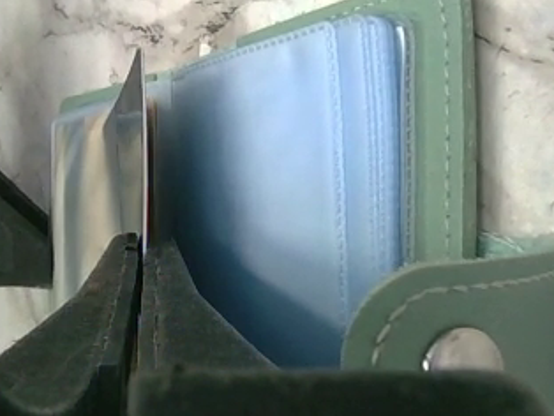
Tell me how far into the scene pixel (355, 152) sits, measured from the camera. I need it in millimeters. I'd say 119 millimeters.
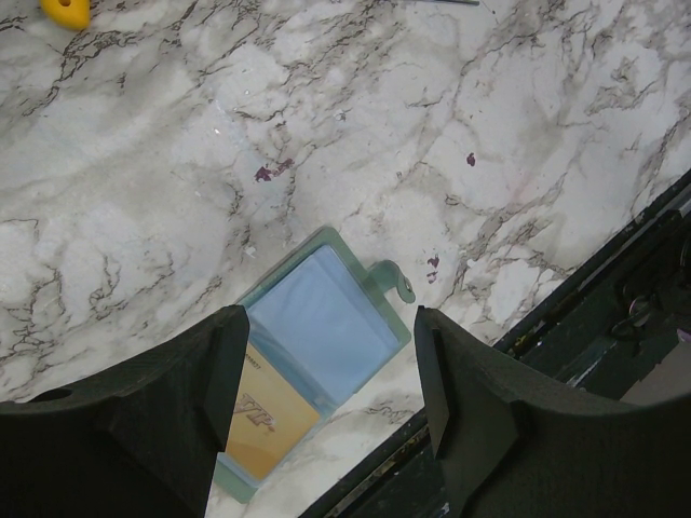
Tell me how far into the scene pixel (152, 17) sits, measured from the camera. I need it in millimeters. I'd say 219 millimeters.
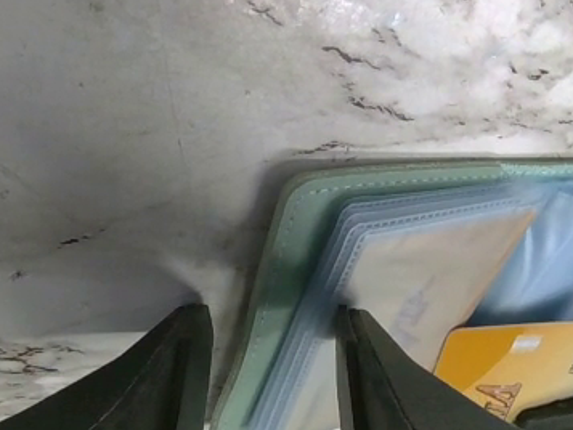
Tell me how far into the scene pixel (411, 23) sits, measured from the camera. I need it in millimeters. I'd say 115 millimeters.
